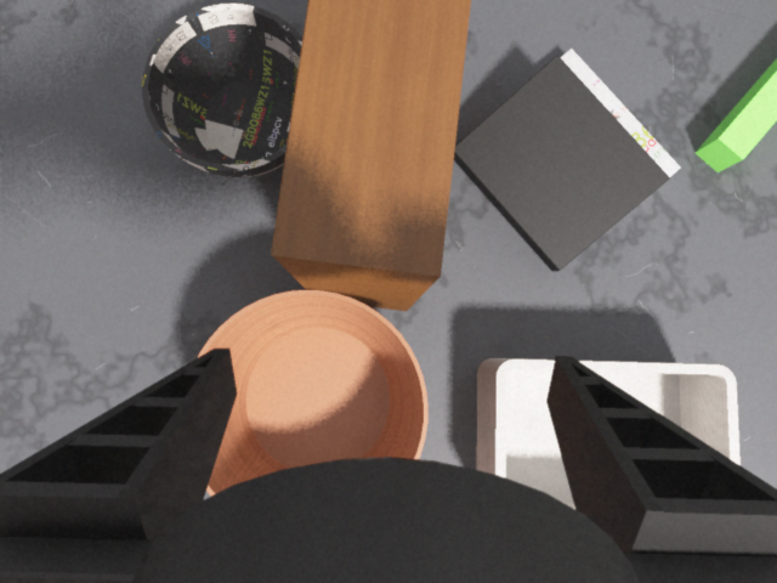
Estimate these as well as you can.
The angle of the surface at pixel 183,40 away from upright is 8 deg.
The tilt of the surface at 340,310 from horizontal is 78 deg.
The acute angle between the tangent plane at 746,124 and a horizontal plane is 0 deg.
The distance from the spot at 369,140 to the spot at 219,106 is 17.3 centimeters.
